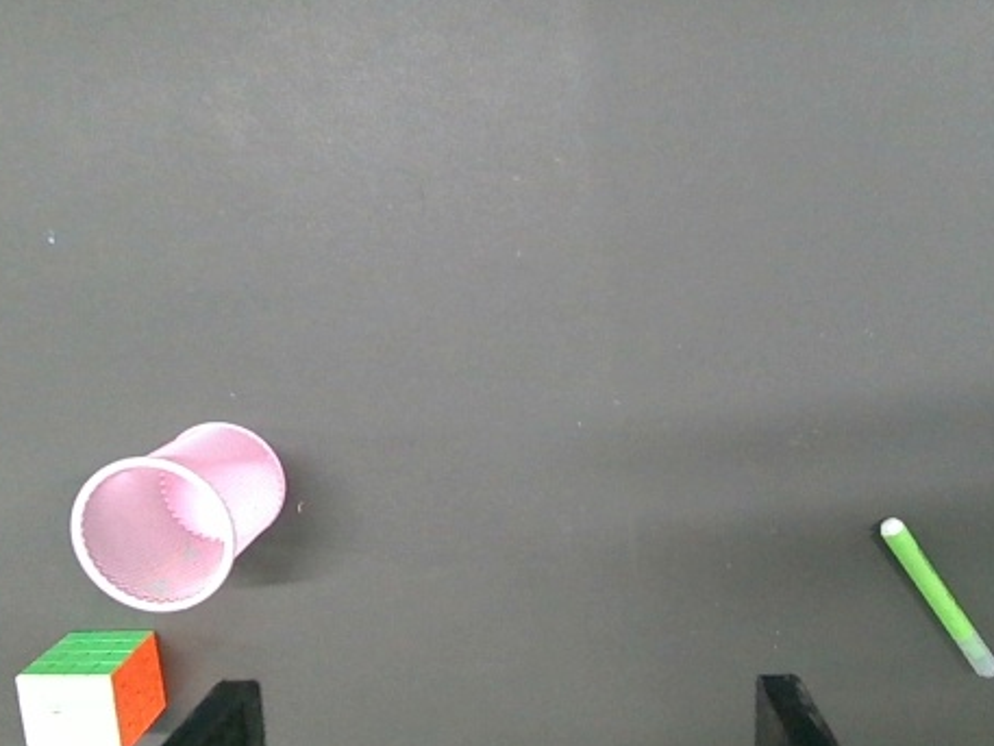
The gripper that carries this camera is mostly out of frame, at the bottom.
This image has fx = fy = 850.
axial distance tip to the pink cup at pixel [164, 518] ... 37.2 centimetres.
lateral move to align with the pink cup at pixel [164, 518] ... Left: 24.8 centimetres.
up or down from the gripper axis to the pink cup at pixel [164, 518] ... Down.
